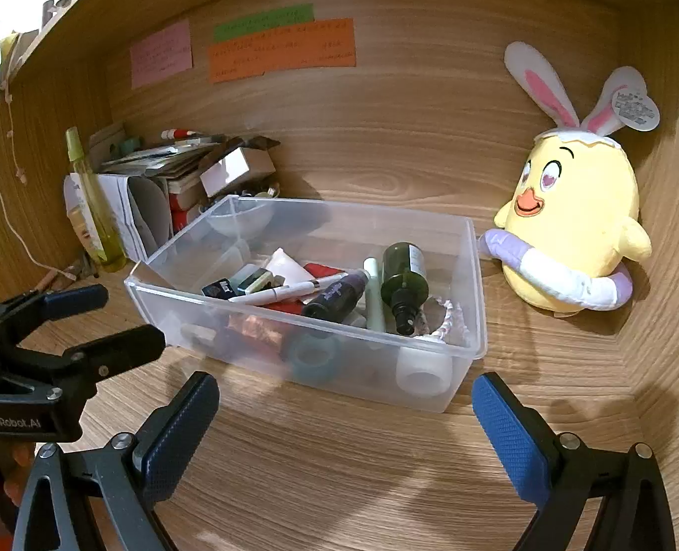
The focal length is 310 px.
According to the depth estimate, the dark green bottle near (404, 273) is 0.249 m from the camera.
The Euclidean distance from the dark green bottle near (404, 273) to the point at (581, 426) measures 0.195 m.
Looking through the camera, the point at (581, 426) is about 0.158 m away.
